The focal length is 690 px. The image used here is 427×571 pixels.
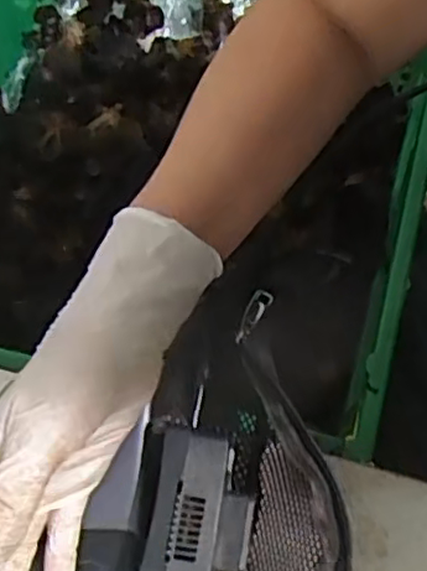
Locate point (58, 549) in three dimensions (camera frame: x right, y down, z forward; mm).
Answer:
(-70, 120, 318)

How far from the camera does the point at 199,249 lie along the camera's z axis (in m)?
0.310

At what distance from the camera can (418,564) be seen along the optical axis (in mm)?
365

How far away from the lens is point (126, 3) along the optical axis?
0.690 m

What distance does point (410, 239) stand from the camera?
436 mm

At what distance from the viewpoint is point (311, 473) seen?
0.999 ft

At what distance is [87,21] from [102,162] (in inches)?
7.05

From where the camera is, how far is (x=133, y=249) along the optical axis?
11.36 inches

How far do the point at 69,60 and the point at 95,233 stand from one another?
196 millimetres

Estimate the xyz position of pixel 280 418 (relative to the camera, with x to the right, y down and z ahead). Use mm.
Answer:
(32, 62, 323)

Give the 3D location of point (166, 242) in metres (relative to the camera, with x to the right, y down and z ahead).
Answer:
(-0.019, -0.018, 0.293)

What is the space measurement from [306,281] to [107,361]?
0.966ft

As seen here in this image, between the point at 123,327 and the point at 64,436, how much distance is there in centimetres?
4.9

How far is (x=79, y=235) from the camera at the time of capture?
588mm

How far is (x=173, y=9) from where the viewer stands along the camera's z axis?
68.8 centimetres

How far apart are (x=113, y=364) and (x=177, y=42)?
19.08 inches

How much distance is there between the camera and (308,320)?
0.554 meters
